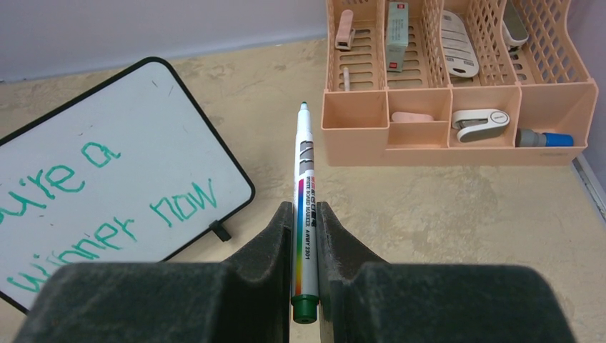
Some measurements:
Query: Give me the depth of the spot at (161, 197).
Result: In this image, the depth of the spot at (161, 197) is roughly 37 centimetres.
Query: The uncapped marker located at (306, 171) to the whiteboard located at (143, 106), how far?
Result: Measured point to point, the uncapped marker located at (306, 171) and the whiteboard located at (143, 106) are 27 centimetres apart.
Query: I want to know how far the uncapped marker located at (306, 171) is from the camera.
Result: From the look of it, the uncapped marker located at (306, 171) is 15 centimetres from the camera.
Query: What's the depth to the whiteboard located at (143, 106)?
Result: From the lens, the whiteboard located at (143, 106) is about 34 centimetres away.
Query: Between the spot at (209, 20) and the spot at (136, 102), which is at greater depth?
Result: Checking the spot at (209, 20) against the spot at (136, 102), the farther from the camera turns out to be the spot at (209, 20).
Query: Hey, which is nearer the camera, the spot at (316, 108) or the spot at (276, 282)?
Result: Comparing the spot at (316, 108) with the spot at (276, 282), the nearer to the camera is the spot at (276, 282).
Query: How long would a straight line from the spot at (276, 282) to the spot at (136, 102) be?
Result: The straight-line distance between the spot at (276, 282) and the spot at (136, 102) is 34 centimetres.
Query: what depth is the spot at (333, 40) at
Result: In camera coordinates, the spot at (333, 40) has a depth of 53 centimetres.
